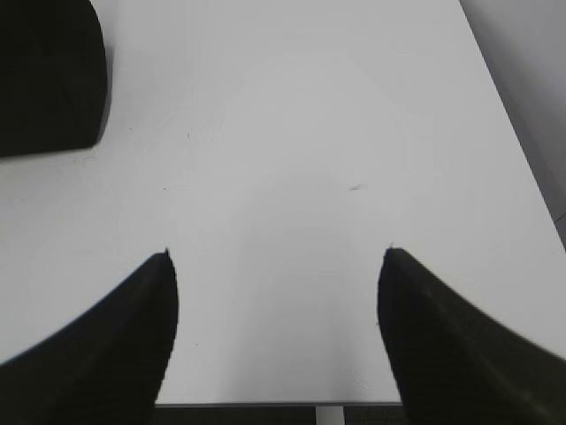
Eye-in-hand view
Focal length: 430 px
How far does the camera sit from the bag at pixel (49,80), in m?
Around 0.345 metres
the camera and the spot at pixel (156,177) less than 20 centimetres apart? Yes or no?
No
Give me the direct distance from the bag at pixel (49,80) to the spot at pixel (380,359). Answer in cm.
Around 32.9 centimetres
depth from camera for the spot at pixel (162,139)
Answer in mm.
Around 414 millimetres
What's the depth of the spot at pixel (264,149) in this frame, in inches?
Around 16.2 inches
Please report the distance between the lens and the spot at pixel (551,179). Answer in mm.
Around 478 millimetres
